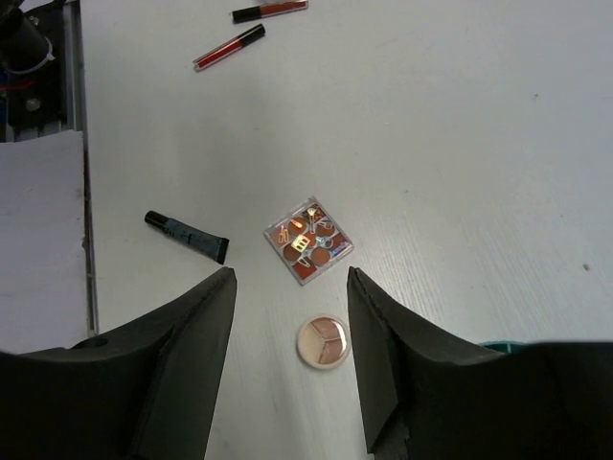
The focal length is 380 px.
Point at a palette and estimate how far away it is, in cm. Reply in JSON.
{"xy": [307, 239], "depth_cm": 38.6}
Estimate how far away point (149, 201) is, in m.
0.418
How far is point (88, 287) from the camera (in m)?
0.386
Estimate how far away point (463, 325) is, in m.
0.349
